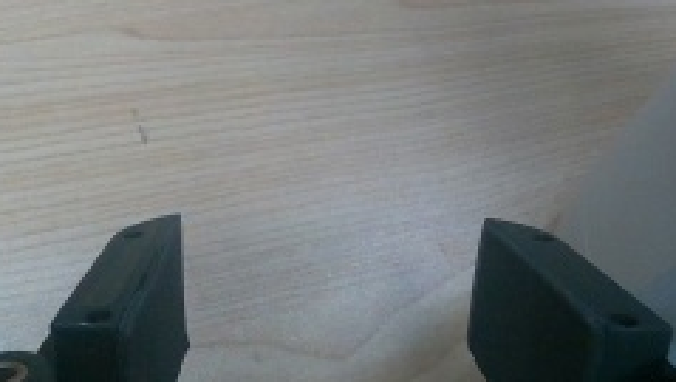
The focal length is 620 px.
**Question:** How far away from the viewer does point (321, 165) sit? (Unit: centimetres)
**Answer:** Around 16.5 cm.

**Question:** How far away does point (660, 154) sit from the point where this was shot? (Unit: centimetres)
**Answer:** The depth is 10.0 cm.

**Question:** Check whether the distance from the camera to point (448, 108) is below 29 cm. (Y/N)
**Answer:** Y.

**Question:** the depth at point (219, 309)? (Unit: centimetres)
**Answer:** Estimated at 13.4 cm.

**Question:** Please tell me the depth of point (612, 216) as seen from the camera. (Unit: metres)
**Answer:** It's 0.112 m away.

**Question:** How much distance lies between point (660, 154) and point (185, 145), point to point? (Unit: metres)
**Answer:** Close to 0.106 m.

